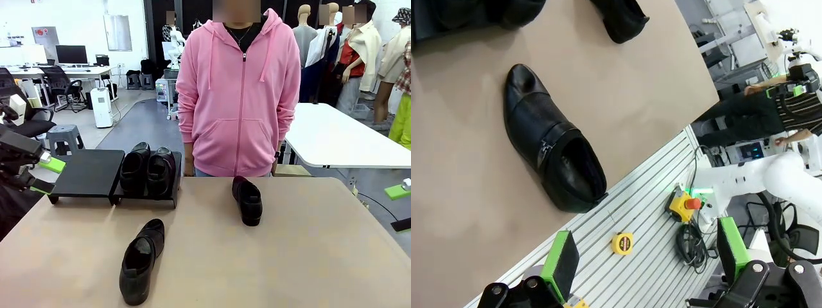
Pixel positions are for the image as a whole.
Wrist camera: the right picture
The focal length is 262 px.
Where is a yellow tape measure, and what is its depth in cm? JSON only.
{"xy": [621, 244], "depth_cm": 67.7}
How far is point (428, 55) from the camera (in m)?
0.296
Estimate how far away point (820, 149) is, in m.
2.445
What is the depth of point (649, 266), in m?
0.754
